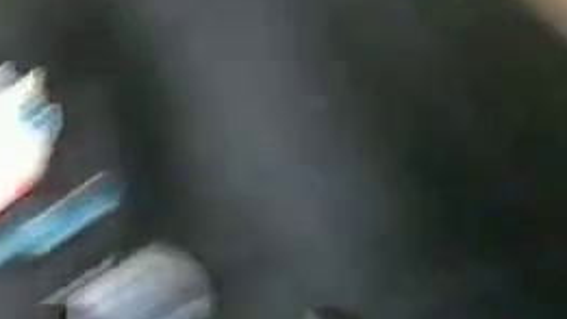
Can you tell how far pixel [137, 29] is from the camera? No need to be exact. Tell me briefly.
I'd say 6 inches.

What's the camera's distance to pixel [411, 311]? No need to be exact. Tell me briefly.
Roughly 6 inches.

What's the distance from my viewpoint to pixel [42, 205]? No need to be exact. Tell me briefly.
About 6 inches from the camera.

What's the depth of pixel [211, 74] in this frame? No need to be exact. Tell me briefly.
About 6 inches from the camera.

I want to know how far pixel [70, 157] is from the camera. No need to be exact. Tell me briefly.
It's about 6 inches away.

